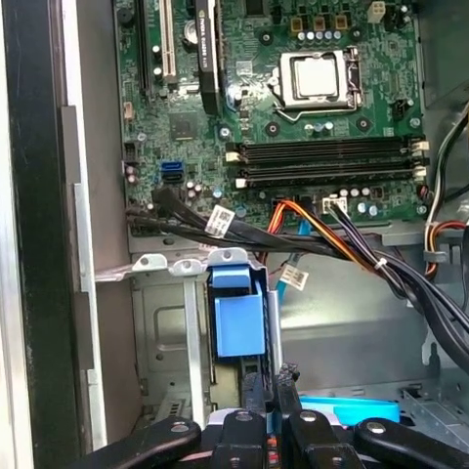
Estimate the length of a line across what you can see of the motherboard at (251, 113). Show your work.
Actual size: about 24.2 cm
Edges: (122, 113), (420, 113)
Size in pixels = 420 - 122 = 298 px
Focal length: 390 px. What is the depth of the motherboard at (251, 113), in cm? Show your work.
Distance = focal length * actual size / size in pixels = 390 * 24.2 / 298 = 31.7 cm
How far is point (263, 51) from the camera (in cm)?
31.2
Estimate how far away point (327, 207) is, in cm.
28.8
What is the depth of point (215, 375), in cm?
17.5
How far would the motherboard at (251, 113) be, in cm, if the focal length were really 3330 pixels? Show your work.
Distance = focal length * actual size / size in pixels = 3330 * 24.2 / 298 = 270.4 cm
